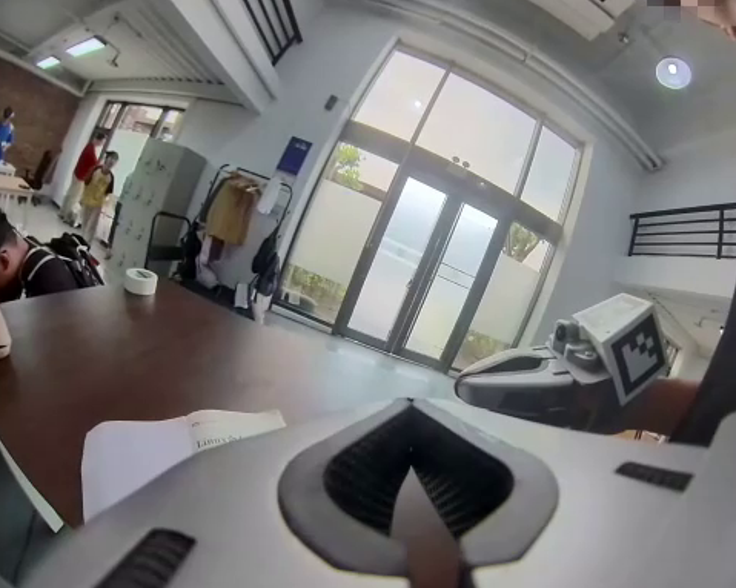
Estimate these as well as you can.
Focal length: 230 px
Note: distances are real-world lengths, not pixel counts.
From the spot at pixel (607, 168) to the spot at pixel (446, 91) it is 2.97 m.
The estimated depth of the spot at pixel (446, 154) from the camera is 2.78 m.
Seen from the camera, the spot at pixel (576, 403) lies at a depth of 0.14 m.
Looking at the spot at pixel (607, 168) and the spot at pixel (467, 393), what sits nearer the lens is the spot at pixel (467, 393).
As the crow flies, the spot at pixel (603, 284) to the spot at pixel (446, 154) is 3.21 m.
From where the picture was taken, the spot at pixel (603, 284) is about 2.54 m away.
The spot at pixel (295, 86) sits 2.48 m from the camera.
